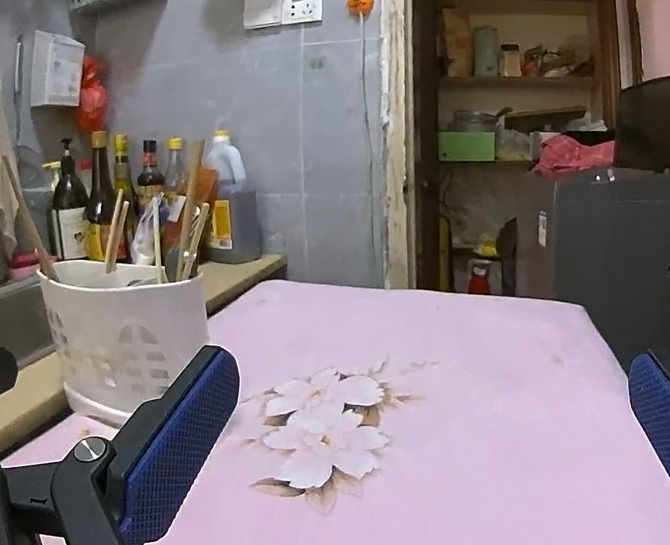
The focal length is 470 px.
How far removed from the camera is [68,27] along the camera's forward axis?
2.907ft

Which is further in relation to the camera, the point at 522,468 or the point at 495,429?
the point at 495,429

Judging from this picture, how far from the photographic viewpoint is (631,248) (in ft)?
3.569

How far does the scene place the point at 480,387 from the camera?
0.399 meters

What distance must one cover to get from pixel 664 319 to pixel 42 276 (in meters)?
1.413

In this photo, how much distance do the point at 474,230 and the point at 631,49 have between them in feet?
3.617

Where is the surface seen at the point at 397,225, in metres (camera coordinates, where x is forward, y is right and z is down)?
(0.896, 0.120, -0.089)

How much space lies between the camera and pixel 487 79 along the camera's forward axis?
1.884 meters

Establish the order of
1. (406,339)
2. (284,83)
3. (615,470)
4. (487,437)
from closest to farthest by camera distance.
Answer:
(615,470) → (487,437) → (406,339) → (284,83)

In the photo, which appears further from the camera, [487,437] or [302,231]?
[302,231]

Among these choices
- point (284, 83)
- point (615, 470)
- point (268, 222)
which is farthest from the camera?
point (268, 222)

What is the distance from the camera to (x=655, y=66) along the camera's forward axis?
1.318 meters

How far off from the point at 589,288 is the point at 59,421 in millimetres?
1216

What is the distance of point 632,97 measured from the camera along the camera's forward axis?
1297mm

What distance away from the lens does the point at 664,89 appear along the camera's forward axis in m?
1.069

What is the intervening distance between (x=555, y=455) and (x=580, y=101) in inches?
78.77

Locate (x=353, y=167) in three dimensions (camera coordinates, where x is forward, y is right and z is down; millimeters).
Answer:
(883, 33, -200)

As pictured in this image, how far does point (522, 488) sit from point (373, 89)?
0.753 metres

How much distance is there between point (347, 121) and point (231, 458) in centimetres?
69.3

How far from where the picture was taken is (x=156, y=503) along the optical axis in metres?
0.077

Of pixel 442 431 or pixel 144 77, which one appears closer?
pixel 442 431

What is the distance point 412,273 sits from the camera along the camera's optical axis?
93.2 centimetres

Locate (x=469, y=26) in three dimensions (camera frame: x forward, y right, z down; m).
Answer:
(1.884, 0.588, -1.130)
